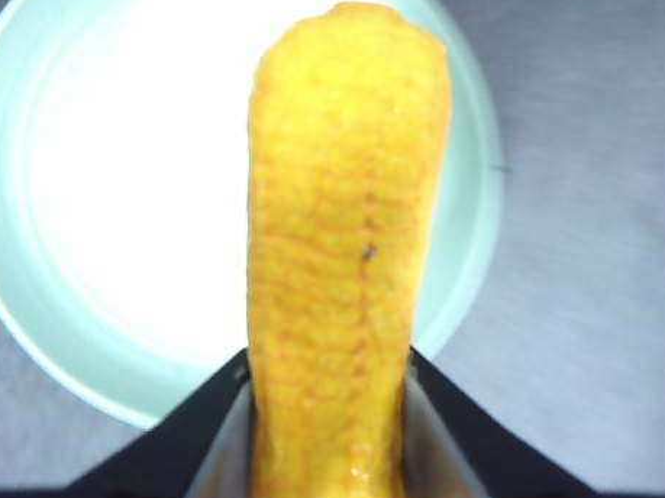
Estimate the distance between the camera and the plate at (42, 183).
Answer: about 25.3cm
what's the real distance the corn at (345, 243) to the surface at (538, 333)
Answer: about 21.5cm
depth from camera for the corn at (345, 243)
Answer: about 10.7cm
